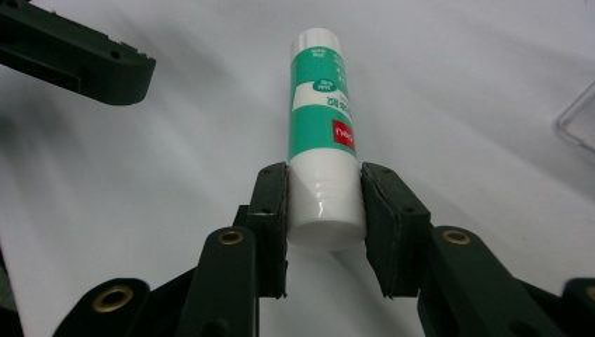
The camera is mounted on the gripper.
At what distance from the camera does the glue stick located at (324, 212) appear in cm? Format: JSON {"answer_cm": 7.7}
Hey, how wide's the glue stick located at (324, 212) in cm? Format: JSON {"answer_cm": 2.0}
